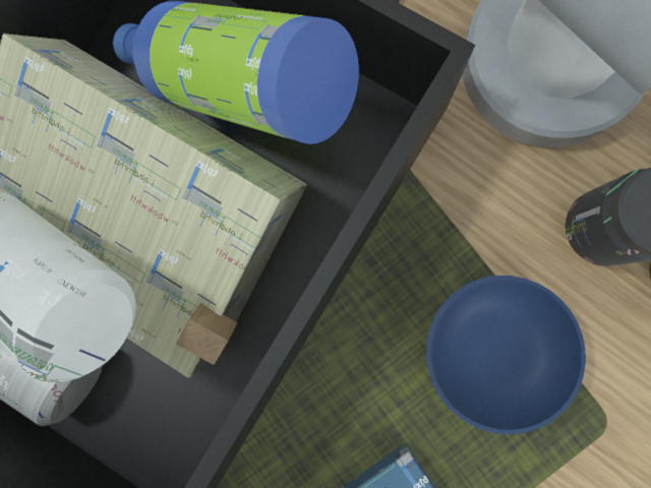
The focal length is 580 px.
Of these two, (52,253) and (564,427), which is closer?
(52,253)

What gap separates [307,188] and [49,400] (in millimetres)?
246

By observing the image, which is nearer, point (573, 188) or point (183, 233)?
point (183, 233)

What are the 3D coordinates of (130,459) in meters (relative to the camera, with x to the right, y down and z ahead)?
(-0.155, 0.171, 0.460)

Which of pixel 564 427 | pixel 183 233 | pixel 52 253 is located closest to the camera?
pixel 52 253

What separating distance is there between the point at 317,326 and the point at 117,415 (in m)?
0.18

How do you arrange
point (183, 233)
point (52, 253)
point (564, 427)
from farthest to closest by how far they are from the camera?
point (564, 427)
point (183, 233)
point (52, 253)

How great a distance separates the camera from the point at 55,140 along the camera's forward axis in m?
0.39

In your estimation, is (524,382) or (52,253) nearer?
(52,253)

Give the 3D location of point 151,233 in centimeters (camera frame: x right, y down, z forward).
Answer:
(-11.7, -0.7, 38.7)

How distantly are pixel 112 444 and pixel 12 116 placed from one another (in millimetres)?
260

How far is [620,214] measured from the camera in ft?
1.20

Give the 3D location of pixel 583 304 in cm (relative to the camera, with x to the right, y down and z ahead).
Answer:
(20.3, 4.8, 45.5)

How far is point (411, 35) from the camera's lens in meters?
0.36

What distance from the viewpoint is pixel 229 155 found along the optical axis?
38.4cm

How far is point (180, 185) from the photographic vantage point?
372mm

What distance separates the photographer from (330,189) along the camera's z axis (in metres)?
0.47

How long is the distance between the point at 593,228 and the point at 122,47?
366 millimetres

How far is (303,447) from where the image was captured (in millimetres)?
455

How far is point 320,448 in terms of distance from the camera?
0.45 m

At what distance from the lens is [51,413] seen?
0.41m

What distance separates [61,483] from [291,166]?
11.35 inches

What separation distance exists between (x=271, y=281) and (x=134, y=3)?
0.877 ft
